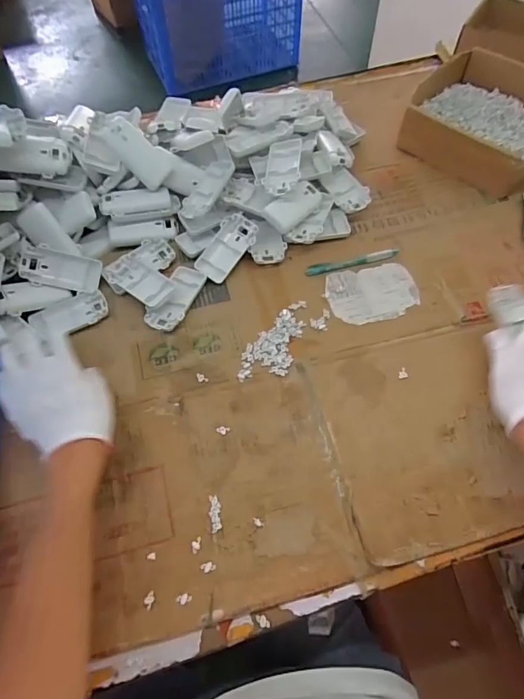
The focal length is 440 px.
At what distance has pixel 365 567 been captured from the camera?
0.433 meters

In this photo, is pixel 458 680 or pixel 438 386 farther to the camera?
pixel 458 680

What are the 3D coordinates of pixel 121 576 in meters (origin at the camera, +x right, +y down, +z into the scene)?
(-0.137, 0.222, 0.433)

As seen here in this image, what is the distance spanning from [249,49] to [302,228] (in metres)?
1.560

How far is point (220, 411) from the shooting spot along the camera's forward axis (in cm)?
50.5

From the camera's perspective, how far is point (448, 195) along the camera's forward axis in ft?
2.119

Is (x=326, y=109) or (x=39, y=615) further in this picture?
(x=326, y=109)

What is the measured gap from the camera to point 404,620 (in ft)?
2.480

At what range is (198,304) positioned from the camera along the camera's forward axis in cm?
56.7

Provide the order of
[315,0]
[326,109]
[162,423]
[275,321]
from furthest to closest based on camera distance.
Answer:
[315,0]
[326,109]
[275,321]
[162,423]

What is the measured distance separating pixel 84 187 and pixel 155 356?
0.248 metres

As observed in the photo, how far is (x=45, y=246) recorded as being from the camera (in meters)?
0.559

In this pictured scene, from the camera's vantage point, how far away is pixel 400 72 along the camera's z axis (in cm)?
78.3

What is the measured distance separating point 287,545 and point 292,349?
0.217 m

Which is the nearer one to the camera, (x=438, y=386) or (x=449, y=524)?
(x=449, y=524)

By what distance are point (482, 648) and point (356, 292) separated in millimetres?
622

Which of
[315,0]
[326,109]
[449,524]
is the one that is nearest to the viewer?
[449,524]

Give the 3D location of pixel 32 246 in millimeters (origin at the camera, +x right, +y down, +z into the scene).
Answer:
(-292, -131, 563)

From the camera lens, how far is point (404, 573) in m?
0.435

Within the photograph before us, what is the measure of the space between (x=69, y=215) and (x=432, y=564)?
59.9 cm

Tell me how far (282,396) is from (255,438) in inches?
2.28

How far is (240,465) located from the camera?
47.9 cm

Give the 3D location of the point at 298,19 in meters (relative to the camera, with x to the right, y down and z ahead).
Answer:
(0.145, -1.306, 1.754)
